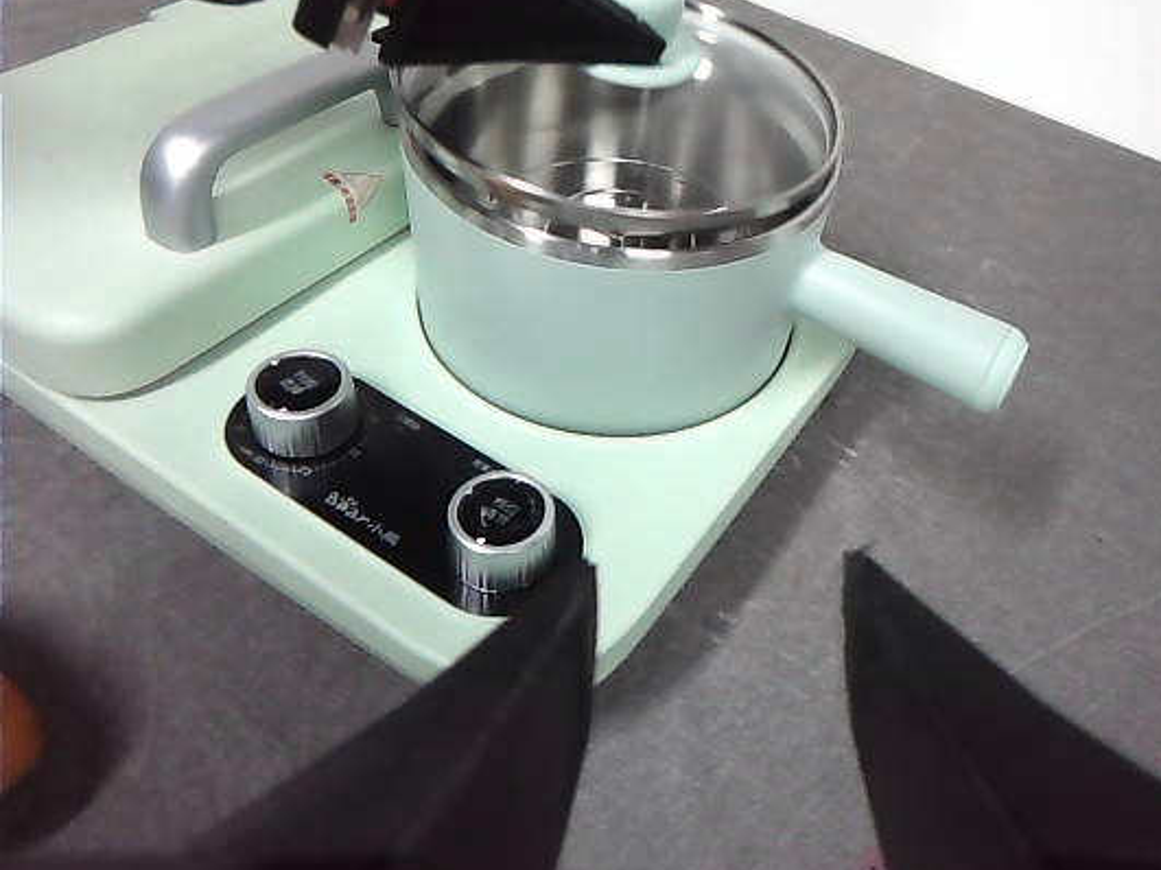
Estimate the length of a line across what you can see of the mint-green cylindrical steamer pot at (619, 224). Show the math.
Actual size: about 15.2 cm
Edges: (696, 8), (724, 411)
Size in pixels = sqrt((724 - 696)^2 + (411 - 8)^2) = 404 px
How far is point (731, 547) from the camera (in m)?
0.400
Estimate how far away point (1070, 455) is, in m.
0.466
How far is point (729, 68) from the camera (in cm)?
37.8
